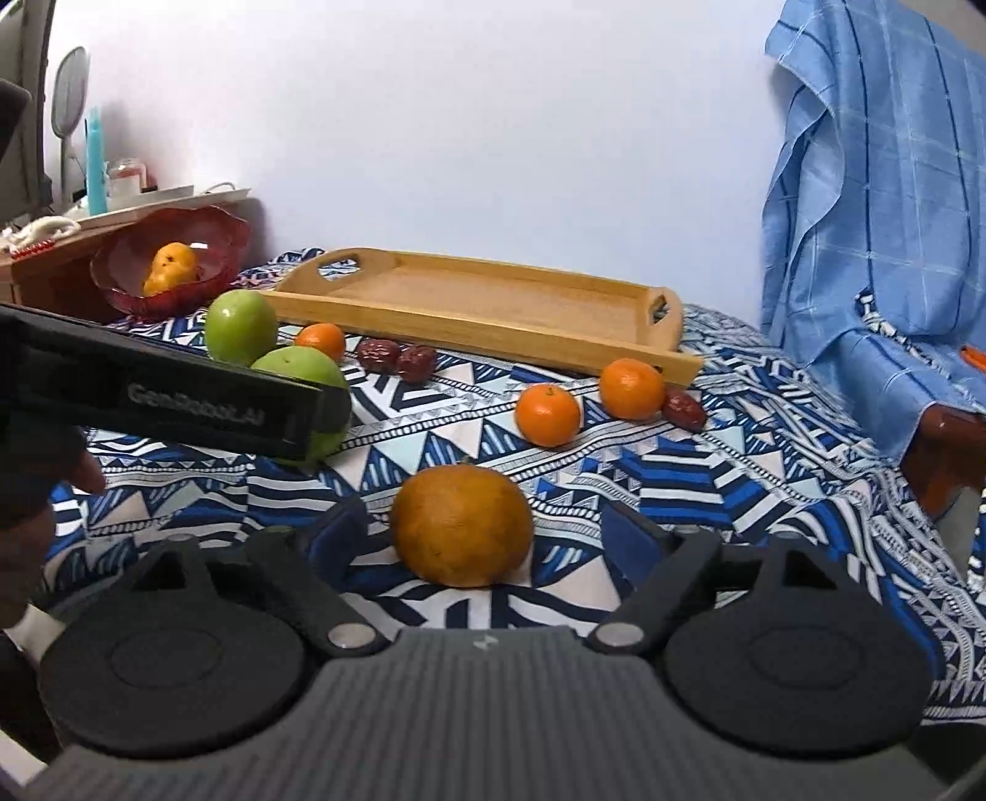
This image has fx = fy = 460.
To centre the blue-white geometric cloth at [778, 460] by trimming the frame, which side should I trim, left or right? Format: JSON

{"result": "left"}

Is it wrong to say that the orange fruit at [546, 415] sits right of the green fruit at [241, 321] from the camera's point of view? Format: JSON

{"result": "no"}

Which side of the orange fruit at [546, 415], left or right from the camera's view, is nearer to the green fruit at [241, 321] for a hand to reach in? Format: JSON

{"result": "left"}

